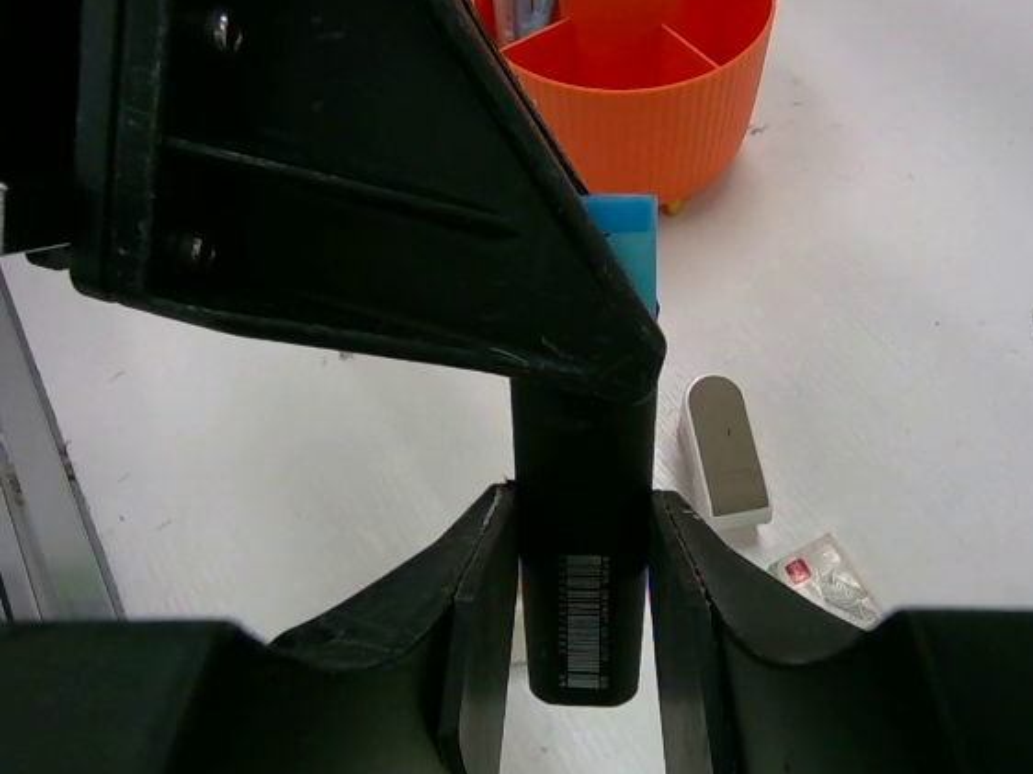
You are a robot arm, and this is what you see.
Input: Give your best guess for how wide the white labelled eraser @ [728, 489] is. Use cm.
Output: 2.8 cm
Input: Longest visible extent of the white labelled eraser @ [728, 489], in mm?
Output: 64 mm
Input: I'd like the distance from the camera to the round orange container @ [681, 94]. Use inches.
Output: 12.7 in
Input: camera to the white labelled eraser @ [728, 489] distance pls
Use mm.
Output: 293 mm
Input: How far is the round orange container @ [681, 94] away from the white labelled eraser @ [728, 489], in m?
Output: 0.175 m
